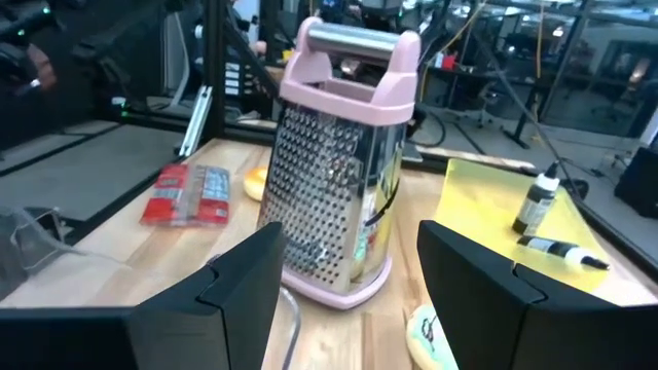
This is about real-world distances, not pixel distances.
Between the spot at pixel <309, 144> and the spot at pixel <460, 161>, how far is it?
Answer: approximately 40.0 cm
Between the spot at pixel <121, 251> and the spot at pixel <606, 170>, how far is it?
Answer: approximately 483.7 cm
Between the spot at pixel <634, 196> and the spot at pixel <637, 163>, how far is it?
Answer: approximately 29.7 cm
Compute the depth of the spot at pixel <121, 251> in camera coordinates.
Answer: approximately 36.6 cm
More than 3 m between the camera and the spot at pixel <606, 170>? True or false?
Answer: true
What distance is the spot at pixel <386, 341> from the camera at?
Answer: approximately 30.8 cm
